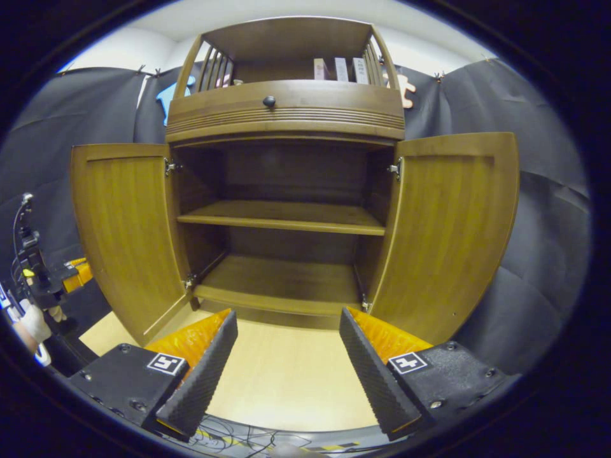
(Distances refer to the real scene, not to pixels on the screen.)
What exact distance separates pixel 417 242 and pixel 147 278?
0.599m

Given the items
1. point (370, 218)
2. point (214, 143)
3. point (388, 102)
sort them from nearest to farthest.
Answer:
point (388, 102)
point (214, 143)
point (370, 218)

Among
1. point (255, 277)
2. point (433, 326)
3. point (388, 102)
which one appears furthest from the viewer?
point (255, 277)

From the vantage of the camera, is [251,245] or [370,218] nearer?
[370,218]

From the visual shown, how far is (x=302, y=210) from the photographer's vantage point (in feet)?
1.890

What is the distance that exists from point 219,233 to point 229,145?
409mm

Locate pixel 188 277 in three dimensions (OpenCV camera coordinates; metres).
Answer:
(-0.368, 0.173, 0.548)

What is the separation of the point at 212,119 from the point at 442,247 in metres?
0.537

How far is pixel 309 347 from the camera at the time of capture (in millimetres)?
482

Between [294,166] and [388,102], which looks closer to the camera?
[388,102]

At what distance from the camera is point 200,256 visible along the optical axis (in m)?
0.623

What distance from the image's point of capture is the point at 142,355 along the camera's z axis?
5.2 cm

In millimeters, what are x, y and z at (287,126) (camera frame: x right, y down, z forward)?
(-31, -241, 367)

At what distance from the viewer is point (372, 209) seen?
1.891 feet

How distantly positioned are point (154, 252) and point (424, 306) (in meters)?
0.601

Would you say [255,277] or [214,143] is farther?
[255,277]

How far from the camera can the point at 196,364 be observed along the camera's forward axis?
0.066 meters

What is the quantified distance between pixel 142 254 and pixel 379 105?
65.7 centimetres

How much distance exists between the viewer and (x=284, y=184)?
0.726m

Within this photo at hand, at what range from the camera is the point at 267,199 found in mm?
726

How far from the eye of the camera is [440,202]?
10.25 inches

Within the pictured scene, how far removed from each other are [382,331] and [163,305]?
0.564 m

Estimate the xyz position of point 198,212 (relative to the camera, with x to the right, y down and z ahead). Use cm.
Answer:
(-30.5, -5.5, 52.2)
